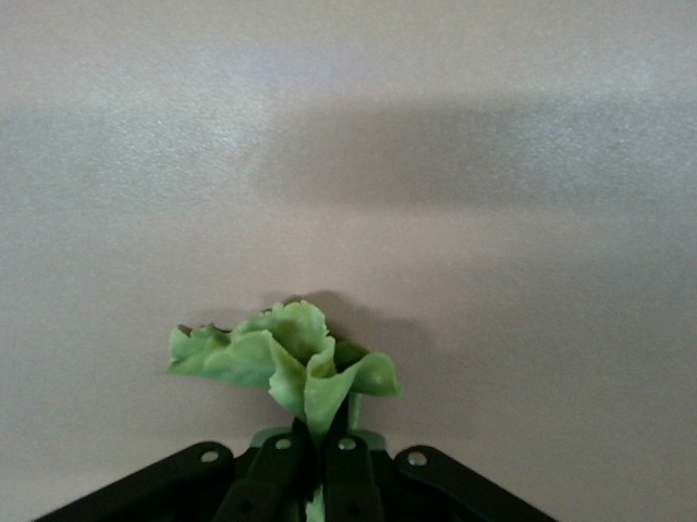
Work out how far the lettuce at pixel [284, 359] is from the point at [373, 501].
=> 5.6 cm
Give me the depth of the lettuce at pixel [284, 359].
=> 13.4 cm
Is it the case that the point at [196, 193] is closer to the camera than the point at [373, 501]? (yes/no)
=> No
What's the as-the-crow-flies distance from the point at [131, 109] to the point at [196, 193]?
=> 3.3 cm
